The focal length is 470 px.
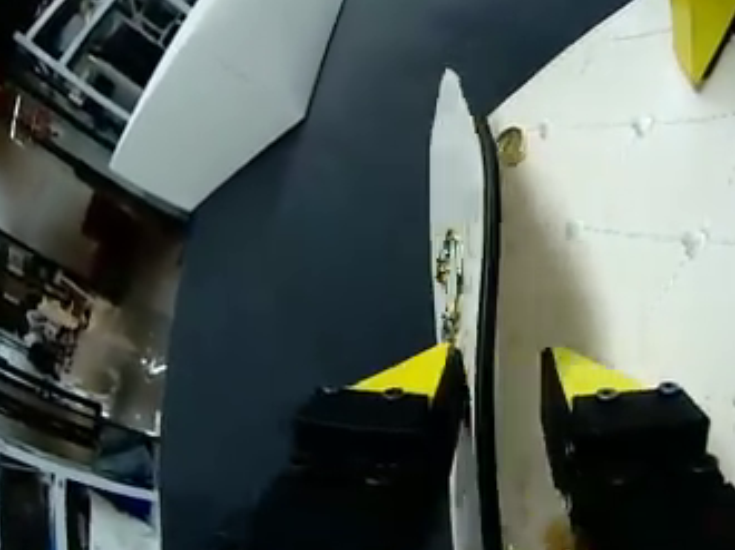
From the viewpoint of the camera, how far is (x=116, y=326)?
340.1 centimetres

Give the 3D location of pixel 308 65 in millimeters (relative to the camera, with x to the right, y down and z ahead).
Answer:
(-74, -222, 479)

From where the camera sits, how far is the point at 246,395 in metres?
0.370

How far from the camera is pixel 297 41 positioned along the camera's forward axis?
0.474 metres

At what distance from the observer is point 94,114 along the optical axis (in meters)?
2.623

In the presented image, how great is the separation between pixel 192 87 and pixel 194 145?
96mm

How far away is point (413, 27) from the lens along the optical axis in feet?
1.241

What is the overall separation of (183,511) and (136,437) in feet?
6.768

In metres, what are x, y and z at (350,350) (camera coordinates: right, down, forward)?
(-0.011, 0.046, 0.288)

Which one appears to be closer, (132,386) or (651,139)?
(651,139)

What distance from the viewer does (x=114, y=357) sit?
333.9 cm

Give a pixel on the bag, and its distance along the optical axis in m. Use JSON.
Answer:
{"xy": [722, 279], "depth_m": 0.099}

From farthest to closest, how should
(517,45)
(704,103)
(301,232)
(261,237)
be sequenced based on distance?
(261,237)
(301,232)
(517,45)
(704,103)

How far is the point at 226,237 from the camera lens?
51.9 centimetres

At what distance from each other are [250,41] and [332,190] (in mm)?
197

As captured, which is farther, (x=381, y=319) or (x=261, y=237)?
(x=261, y=237)

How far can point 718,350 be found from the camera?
0.097 meters

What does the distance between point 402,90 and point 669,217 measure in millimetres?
273
